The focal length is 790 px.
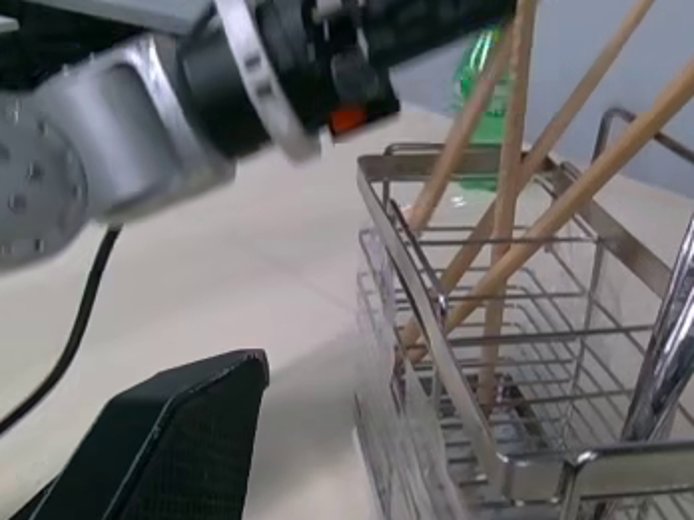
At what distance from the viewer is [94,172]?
0.29 metres

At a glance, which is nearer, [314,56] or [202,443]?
[202,443]

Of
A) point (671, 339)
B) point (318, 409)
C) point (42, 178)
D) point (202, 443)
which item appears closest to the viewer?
point (202, 443)

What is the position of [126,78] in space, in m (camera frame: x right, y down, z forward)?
(-0.075, -0.062, 0.285)

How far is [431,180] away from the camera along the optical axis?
28.1 centimetres

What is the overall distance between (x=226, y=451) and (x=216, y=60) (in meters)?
0.22

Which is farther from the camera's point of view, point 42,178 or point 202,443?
point 42,178

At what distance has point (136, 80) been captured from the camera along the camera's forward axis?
28.6 centimetres

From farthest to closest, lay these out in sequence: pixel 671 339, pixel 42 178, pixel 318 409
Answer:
1. pixel 318 409
2. pixel 42 178
3. pixel 671 339

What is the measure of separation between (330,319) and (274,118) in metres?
0.23

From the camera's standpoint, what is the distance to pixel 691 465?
0.16 meters

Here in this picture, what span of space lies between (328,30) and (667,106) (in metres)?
0.11

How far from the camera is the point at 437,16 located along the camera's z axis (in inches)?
10.64

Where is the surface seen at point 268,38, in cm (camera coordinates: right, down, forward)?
(-2.5, -7.3, 27.3)

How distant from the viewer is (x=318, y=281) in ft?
1.77

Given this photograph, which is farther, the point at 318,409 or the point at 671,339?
the point at 318,409

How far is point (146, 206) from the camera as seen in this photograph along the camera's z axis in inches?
11.68

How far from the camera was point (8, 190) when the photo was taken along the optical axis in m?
0.27

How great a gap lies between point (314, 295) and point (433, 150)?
24.0 centimetres

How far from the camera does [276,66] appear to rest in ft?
0.90

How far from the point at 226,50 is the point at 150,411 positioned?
0.731 feet

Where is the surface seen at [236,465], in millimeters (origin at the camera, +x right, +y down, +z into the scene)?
(-13, 23, 90)

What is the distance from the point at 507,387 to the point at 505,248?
0.09 m
